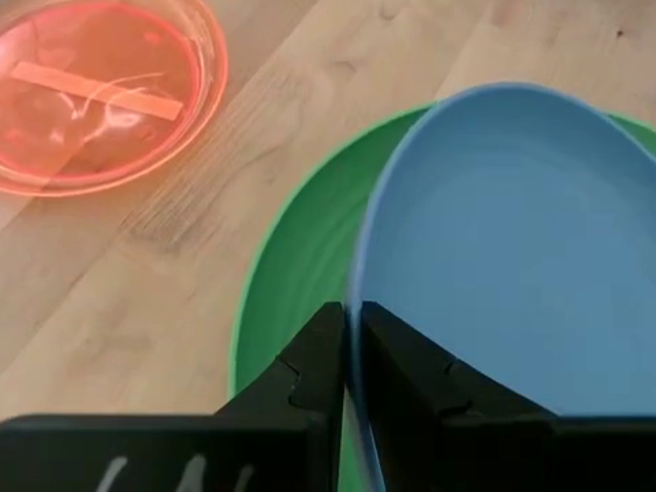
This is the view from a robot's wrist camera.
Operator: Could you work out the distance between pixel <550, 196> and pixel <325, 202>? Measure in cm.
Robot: 9.1 cm
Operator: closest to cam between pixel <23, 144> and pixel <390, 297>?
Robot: pixel <390, 297>
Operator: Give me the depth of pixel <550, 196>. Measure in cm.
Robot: 16.4 cm
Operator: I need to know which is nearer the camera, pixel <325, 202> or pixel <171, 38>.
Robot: pixel <325, 202>
